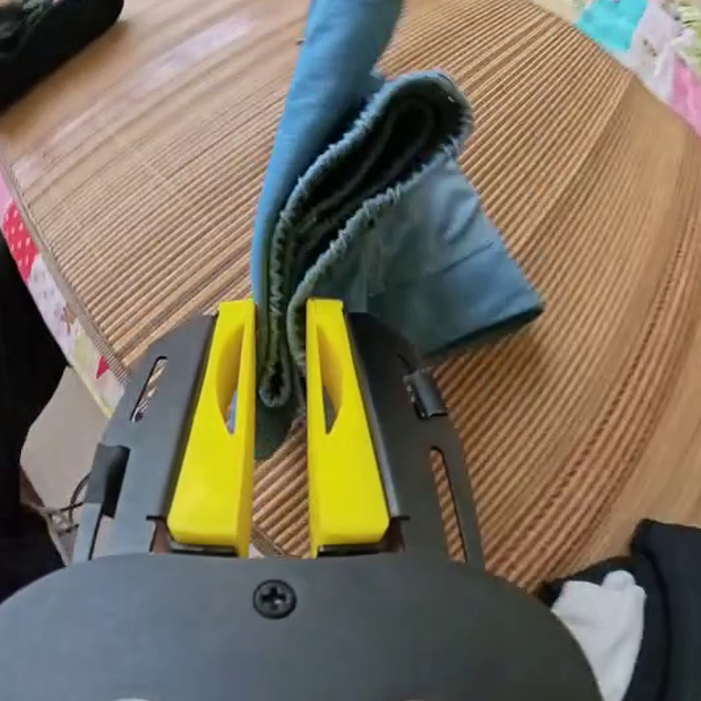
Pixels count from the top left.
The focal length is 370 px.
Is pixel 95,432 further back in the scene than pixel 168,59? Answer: yes
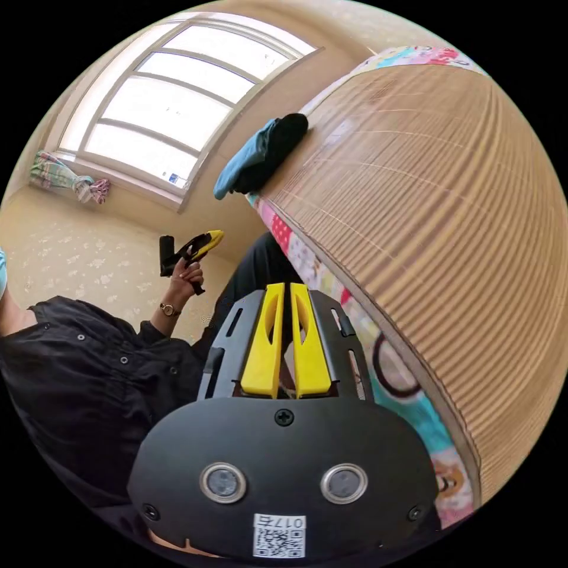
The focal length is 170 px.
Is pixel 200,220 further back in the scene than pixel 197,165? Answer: yes
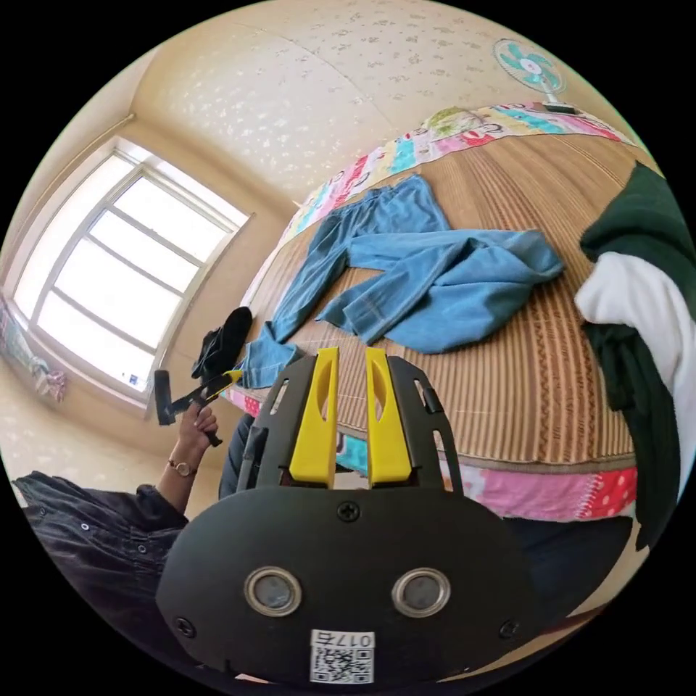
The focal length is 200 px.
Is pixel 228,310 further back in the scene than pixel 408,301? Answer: yes
